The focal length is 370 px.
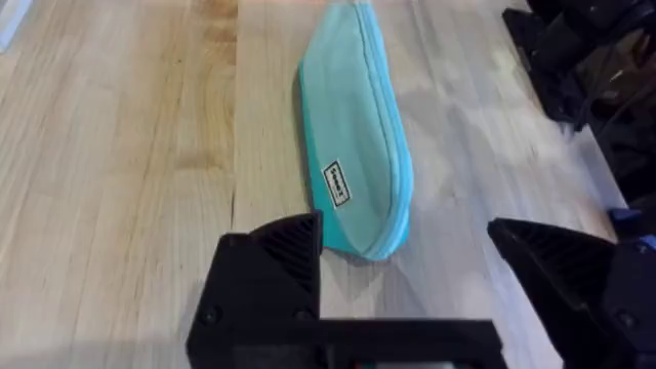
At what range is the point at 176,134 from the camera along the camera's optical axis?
0.31 m

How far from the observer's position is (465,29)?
20.03 inches

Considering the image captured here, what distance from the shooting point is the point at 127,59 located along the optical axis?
1.072ft

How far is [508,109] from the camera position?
0.45 metres

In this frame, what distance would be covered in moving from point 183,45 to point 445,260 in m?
0.31

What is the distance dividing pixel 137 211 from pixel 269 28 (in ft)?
0.78

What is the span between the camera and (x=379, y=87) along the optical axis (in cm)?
25.8

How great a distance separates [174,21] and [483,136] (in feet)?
1.13

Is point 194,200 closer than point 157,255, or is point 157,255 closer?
point 157,255

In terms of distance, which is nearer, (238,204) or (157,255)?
(157,255)

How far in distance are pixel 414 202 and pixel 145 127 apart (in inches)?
9.49

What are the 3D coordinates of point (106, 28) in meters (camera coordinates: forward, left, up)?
(0.336, 0.197, 0.144)

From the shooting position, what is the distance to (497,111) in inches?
17.55

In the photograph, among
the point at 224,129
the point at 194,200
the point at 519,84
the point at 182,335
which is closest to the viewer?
the point at 182,335

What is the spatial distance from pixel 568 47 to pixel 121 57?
0.50 meters

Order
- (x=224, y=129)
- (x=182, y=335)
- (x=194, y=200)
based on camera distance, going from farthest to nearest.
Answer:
(x=224, y=129)
(x=194, y=200)
(x=182, y=335)

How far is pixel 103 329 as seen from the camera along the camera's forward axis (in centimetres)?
23.3

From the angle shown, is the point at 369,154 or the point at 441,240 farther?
the point at 441,240

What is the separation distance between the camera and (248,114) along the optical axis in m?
0.34

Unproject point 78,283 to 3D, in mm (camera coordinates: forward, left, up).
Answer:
(240, 158, -61)

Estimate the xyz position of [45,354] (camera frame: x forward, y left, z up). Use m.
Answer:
(0.219, 0.164, -0.098)

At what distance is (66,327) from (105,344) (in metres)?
0.03

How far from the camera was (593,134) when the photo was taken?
0.48 m
